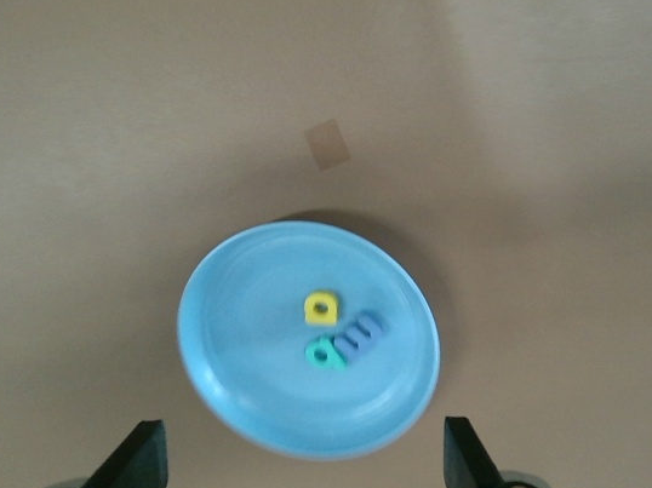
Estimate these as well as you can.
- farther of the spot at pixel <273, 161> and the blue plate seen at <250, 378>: blue plate seen at <250, 378>
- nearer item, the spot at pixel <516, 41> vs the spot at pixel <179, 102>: spot at pixel <516, 41>
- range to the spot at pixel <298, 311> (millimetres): 360
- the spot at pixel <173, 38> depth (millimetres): 316
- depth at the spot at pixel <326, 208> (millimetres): 334
